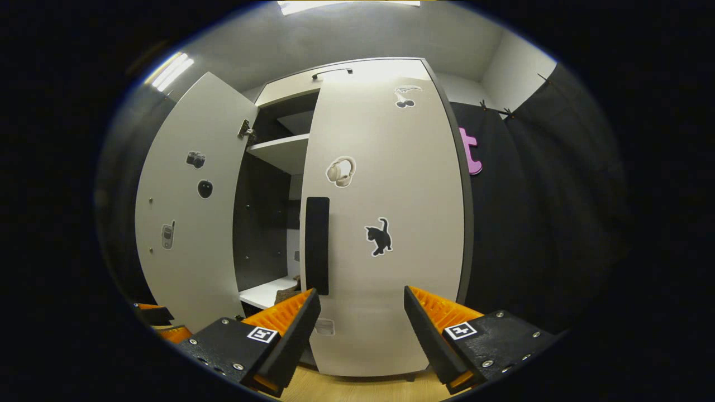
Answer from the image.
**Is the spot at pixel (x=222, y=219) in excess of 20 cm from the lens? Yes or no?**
Yes

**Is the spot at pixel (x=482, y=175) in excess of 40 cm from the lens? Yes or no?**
Yes

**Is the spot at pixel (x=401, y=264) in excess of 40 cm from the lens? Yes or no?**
No

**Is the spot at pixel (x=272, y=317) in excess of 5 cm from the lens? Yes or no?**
Yes

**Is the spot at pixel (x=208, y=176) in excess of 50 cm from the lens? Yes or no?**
No

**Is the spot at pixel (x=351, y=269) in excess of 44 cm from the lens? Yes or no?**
No

